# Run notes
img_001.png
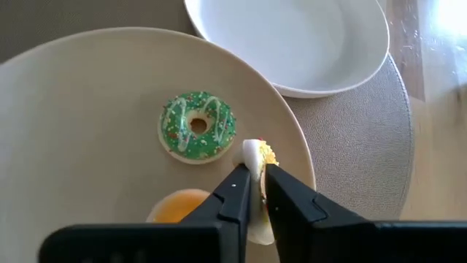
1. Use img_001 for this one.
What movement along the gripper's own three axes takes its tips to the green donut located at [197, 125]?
3.8 cm to the left; 0.4 cm up; 5.3 cm forward
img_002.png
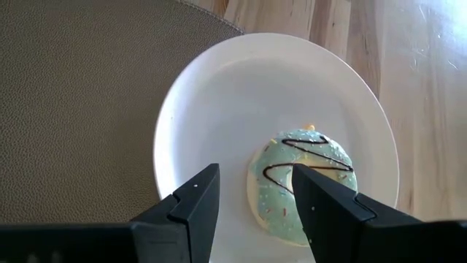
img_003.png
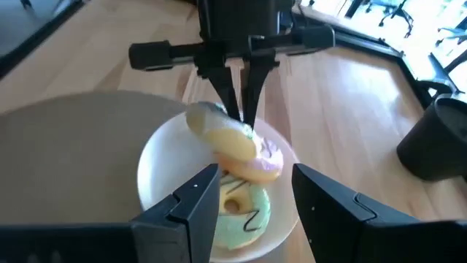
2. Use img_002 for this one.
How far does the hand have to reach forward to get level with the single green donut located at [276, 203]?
3.1 cm
